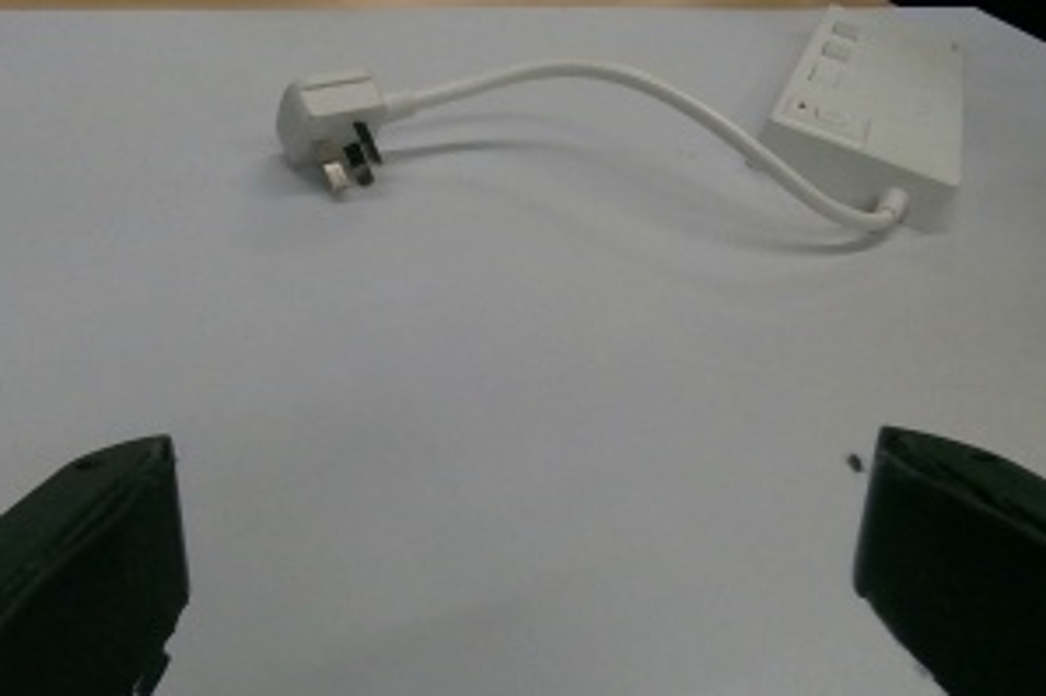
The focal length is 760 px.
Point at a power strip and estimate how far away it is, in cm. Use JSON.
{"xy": [865, 117], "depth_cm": 35.5}
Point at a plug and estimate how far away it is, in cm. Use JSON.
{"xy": [334, 110], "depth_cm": 27.4}
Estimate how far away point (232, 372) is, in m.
0.221
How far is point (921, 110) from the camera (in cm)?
37.4
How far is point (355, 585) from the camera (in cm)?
18.0
